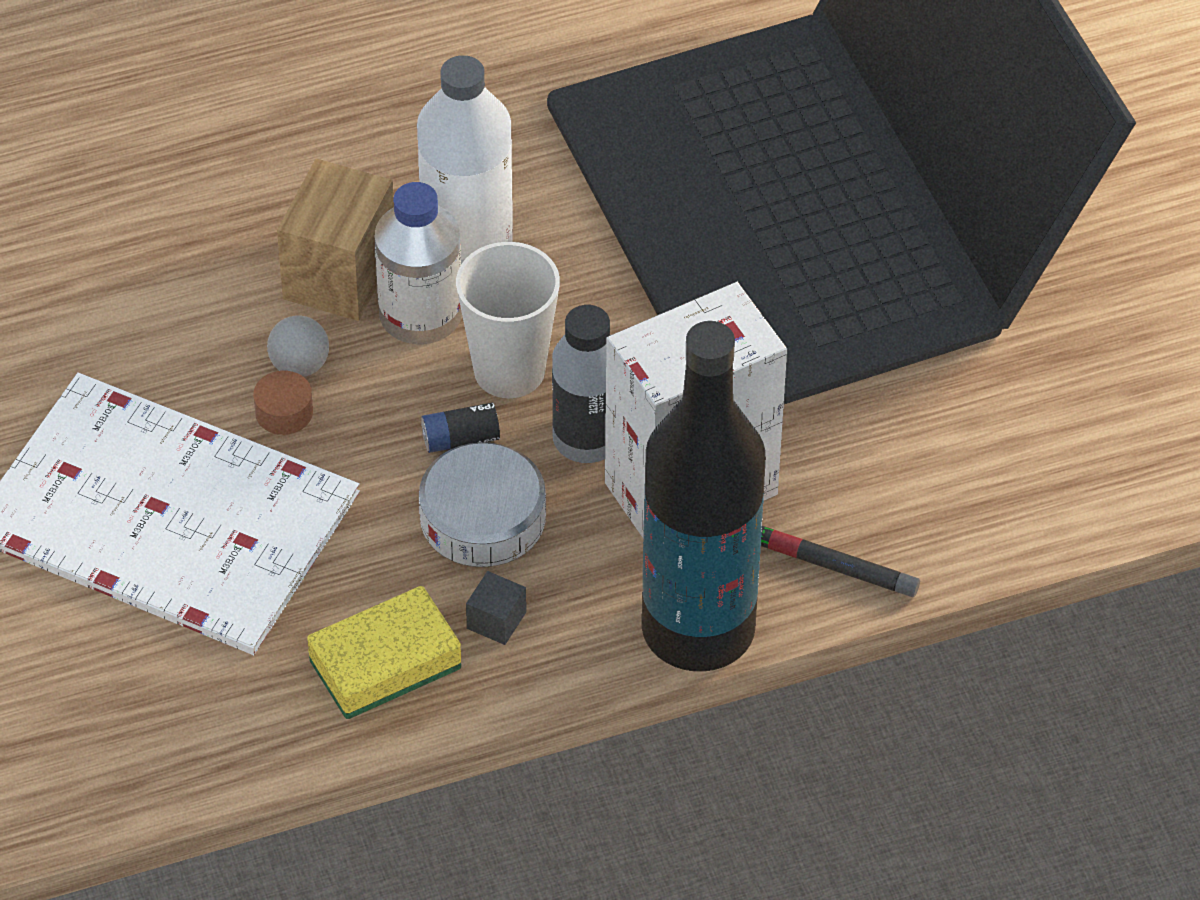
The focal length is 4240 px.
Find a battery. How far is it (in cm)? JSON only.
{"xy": [460, 427], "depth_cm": 289.0}
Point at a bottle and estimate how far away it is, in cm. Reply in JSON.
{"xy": [581, 385], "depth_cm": 283.4}
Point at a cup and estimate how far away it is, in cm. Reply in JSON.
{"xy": [508, 315], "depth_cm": 294.1}
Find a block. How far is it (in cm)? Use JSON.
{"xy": [333, 239], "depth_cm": 292.3}
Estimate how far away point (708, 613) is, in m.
2.744
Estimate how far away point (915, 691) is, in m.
3.705
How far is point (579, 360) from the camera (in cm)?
282.4
